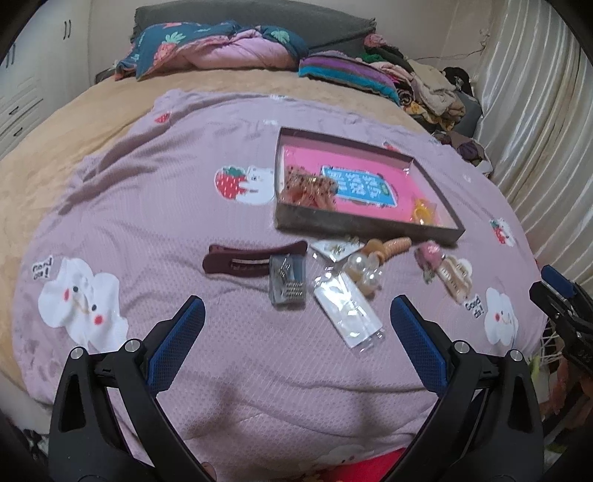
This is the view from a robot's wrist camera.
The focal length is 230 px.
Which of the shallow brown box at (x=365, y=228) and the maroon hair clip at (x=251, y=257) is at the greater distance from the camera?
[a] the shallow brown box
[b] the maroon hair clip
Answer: a
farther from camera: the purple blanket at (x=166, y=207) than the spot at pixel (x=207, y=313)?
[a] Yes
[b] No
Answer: a
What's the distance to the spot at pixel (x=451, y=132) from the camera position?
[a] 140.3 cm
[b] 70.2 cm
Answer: a
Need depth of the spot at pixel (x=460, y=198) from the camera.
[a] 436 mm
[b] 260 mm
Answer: a
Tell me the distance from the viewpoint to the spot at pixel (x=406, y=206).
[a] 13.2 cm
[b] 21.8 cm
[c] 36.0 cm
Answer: c
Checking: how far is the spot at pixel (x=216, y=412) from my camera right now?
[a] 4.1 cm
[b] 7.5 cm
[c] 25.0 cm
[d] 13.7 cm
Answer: d
